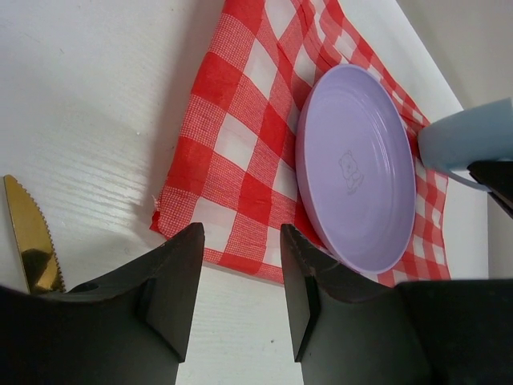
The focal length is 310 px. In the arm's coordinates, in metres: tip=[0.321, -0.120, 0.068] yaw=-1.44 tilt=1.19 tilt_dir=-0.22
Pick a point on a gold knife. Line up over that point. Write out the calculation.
Gold knife: at (28, 233)
Going straight down, the gripper lands at: (182, 236)
Error right in the picture ≈ -0.081 m
Error up in the picture ≈ 0.000 m
Picture right, in the arm's axes = (cos(yaw), sin(yaw)) = (cos(-1.44), sin(-1.44)) = (0.130, -0.991)
Picture up, in the arm's axes = (-sin(yaw), cos(yaw)) = (0.991, 0.130)
Move = error right × picture right + error up × picture up = -0.081 × (0.130, -0.991) + 0.000 × (0.991, 0.130) = (-0.011, 0.080) m
New position = tip + move = (0.321, -0.120) + (-0.011, 0.080) = (0.310, -0.040) m
Distance to move = √((-0.011)² + 0.080²) = 0.081 m
Lined up before moving (within 0.02 m)? 0.081 ≥ 0.02, so no
